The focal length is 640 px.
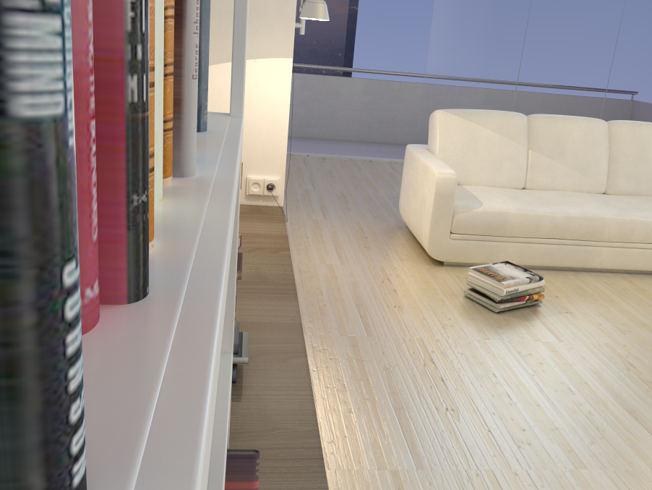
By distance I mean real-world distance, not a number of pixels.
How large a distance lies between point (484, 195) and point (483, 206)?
236mm

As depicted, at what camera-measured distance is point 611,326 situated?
3.16 m

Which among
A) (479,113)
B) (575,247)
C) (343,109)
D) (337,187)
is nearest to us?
(575,247)

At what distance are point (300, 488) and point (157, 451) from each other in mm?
1470

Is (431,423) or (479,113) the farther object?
(479,113)

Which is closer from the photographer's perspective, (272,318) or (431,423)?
(431,423)

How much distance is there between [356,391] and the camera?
2.38 meters

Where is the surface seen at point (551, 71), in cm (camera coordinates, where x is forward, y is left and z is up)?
(667, -235, 181)

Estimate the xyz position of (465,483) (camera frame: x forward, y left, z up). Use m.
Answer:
(1.93, -0.42, -0.72)

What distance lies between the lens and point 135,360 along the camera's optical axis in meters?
0.30

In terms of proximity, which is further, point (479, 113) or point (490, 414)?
point (479, 113)

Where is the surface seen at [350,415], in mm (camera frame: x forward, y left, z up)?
(2225, -84, -590)

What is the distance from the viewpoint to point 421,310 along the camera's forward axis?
3138mm

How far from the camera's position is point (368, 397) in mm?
2346

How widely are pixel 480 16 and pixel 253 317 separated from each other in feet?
16.4

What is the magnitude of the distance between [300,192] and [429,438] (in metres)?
3.32

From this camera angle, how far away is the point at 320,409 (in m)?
2.25

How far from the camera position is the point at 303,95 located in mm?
7559

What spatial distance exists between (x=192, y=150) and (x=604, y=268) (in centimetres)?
372

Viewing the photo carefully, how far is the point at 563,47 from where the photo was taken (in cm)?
660

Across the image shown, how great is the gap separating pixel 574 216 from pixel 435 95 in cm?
319

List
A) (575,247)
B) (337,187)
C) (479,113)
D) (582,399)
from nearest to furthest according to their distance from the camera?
1. (582,399)
2. (575,247)
3. (479,113)
4. (337,187)

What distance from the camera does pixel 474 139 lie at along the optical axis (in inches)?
164
